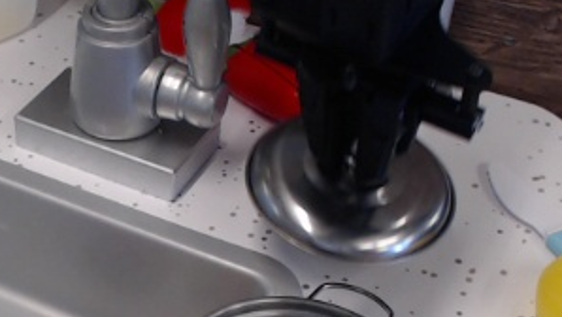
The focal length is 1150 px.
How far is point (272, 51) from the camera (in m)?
0.474
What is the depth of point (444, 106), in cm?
43.7
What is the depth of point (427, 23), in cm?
44.0
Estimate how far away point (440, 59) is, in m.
0.427
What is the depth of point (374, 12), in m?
0.414
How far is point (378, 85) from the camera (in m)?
0.448
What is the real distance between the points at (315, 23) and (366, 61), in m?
0.029
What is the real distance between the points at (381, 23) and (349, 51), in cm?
2.1
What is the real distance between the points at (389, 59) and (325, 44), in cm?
2.6
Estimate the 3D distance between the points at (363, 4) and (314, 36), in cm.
3.2
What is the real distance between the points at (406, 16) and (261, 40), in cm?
6.8
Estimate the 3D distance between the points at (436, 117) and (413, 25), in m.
0.036
